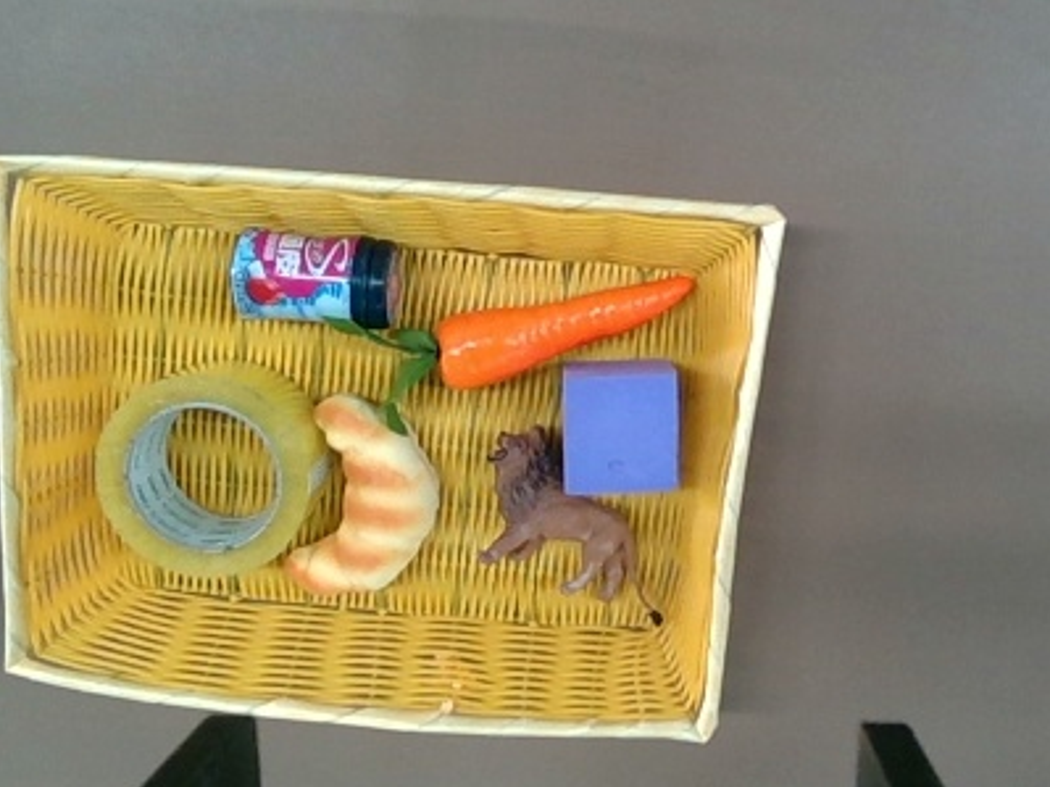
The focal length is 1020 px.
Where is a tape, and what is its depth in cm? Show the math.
Location: (151, 514)
Edges: (102, 508), (322, 435)
Size in pixels = sqrt((322 - 102)^2 + (508 - 435)^2) = 232 px
Physical size: about 11.9 cm
Depth = focal length * physical size / size in pixels = 1020 * 11.9 / 232 = 52.3 cm
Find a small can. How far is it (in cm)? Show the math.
Location: (288, 277)
Edges: (231, 271), (402, 285)
Size in pixels = sqrt((402 - 231)^2 + (285 - 271)^2) = 172 px
Physical size: about 8.5 cm
Depth = focal length * physical size / size in pixels = 1020 * 8.5 / 172 = 50.4 cm
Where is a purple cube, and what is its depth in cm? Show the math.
Location: (619, 404)
Edges: (621, 361), (621, 493)
Size in pixels = 493 - 361 = 132 px
Physical size: about 6.9 cm
Depth = focal length * physical size / size in pixels = 1020 * 6.9 / 132 = 53.3 cm
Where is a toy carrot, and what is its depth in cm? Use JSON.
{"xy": [480, 346], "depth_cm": 54.1}
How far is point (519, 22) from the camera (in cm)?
54.7
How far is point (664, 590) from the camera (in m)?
0.591
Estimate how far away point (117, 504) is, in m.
0.534
